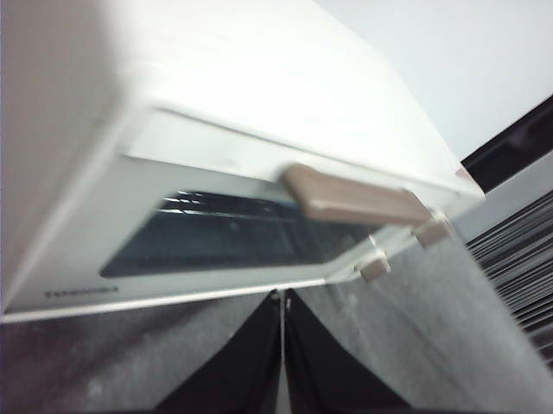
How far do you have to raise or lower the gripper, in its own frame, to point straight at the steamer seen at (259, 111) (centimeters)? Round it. Up 5 cm
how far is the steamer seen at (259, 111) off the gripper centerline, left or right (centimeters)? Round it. Left 1 cm
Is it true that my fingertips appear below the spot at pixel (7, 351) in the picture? No
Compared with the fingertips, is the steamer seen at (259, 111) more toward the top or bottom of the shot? Top
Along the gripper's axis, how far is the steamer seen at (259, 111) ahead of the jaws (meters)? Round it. Roughly 0.05 m
